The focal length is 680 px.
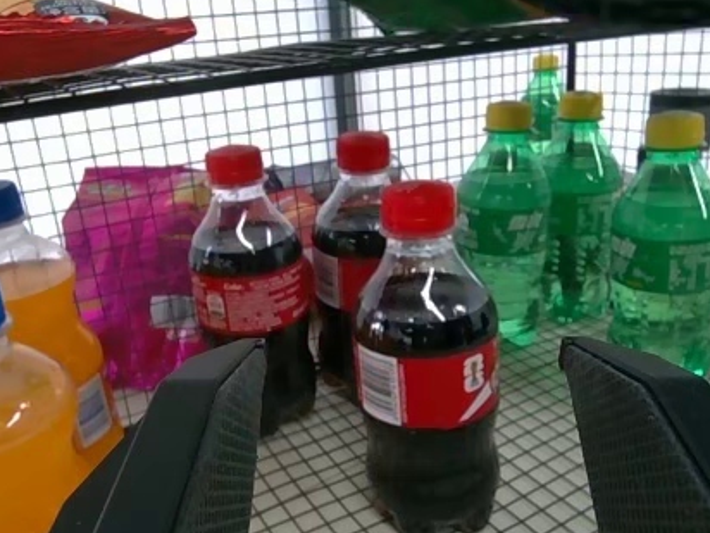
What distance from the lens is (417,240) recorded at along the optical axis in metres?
0.265

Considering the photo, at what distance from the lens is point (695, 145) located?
34.7cm

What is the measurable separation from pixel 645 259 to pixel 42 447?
0.297 metres

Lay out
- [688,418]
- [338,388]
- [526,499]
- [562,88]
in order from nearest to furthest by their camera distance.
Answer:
[688,418] < [526,499] < [338,388] < [562,88]

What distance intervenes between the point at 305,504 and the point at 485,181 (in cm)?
21.4

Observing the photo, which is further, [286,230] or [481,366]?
[286,230]

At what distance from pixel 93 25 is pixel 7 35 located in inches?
0.71

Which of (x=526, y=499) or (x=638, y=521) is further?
(x=526, y=499)

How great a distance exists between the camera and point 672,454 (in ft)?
0.225

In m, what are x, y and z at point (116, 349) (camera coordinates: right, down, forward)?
(-0.152, 0.053, 0.426)

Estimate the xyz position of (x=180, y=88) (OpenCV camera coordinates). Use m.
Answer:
(-0.049, -0.049, 0.190)

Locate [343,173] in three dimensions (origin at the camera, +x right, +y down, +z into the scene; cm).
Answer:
(-0.6, -4.8, 36.1)

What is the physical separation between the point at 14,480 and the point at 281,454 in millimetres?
183

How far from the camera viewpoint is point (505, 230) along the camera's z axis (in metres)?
0.407

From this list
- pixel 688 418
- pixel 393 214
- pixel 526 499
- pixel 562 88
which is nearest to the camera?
pixel 688 418

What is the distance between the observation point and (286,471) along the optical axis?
13.69 inches

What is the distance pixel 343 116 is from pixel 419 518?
0.771m

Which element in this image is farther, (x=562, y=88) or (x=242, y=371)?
(x=562, y=88)

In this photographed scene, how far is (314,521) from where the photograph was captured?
1.026 feet

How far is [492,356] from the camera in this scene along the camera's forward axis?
0.893 ft

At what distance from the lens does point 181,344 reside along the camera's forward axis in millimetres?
420

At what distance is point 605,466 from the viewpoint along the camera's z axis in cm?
8.9

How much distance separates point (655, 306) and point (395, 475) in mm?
176
